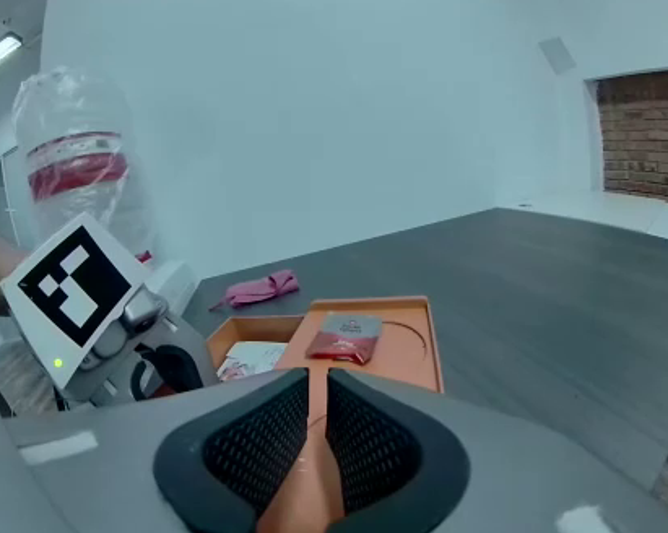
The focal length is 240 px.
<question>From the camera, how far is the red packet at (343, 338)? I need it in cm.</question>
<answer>22.1 cm</answer>
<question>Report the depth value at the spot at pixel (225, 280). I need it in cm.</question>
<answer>64.6 cm</answer>
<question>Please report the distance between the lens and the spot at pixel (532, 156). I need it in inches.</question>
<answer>36.4 in</answer>
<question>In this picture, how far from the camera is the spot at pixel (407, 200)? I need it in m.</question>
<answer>0.791 m</answer>
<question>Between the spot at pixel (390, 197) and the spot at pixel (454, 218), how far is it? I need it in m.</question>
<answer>0.291 m</answer>
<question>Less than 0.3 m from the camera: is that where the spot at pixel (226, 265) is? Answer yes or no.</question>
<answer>No</answer>
